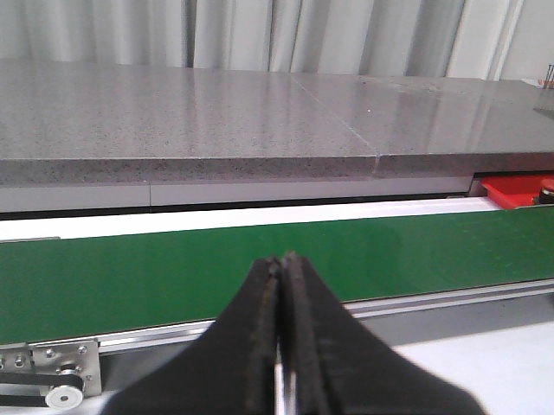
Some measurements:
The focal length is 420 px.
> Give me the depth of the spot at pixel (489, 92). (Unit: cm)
124.4 cm from the camera.
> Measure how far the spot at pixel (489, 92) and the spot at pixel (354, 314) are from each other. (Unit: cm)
Just about 105.7 cm.
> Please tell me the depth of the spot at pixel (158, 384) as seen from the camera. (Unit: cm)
6.3 cm from the camera.
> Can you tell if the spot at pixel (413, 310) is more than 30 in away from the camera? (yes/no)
no
